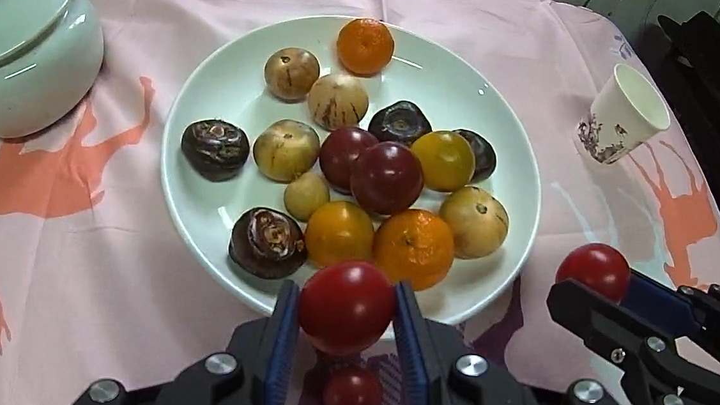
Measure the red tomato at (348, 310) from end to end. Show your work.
Physical size: about 2.9 cm
Edges: (315, 273), (376, 341)
Size in pixels = sqrt((376 - 315)^2 + (341 - 273)^2) = 91 px
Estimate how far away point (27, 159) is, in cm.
22.5
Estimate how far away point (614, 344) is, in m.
0.098
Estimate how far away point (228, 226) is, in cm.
22.7
